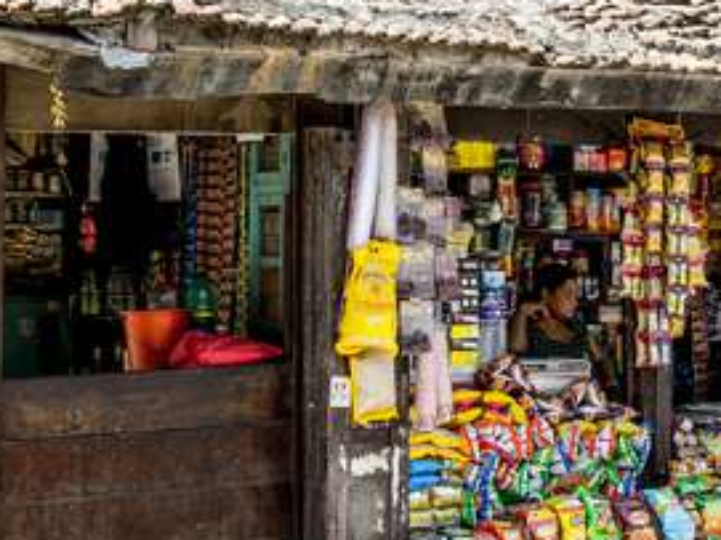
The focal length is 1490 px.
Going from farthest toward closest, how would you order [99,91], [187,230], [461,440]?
[187,230] → [461,440] → [99,91]

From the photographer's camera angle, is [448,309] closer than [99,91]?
No

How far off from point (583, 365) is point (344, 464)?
202 cm

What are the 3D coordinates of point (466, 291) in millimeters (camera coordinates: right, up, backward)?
(611, -123, -8560)

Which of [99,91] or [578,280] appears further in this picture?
[578,280]

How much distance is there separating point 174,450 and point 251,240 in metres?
1.39

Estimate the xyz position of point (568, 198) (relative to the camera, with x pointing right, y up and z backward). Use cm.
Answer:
(128, 44, -916)

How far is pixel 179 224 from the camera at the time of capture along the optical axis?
10439 millimetres

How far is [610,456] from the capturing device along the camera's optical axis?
28.1ft

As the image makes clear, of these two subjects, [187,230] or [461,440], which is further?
[187,230]

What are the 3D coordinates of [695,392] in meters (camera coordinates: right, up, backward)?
(2.34, -0.86, -10.27)

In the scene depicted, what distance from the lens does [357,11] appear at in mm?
7012

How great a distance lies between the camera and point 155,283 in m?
10.4

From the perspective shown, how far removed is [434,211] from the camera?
785 centimetres

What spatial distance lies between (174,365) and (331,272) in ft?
3.48

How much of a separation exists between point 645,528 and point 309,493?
181 cm

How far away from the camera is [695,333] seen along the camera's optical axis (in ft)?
34.0

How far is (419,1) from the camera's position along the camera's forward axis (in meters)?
7.30

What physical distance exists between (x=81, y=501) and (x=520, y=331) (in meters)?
2.96

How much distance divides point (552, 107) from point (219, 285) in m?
2.36

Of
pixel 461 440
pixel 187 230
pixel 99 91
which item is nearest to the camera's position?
pixel 99 91

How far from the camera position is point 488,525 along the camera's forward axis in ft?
25.6

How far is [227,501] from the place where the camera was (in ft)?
24.9
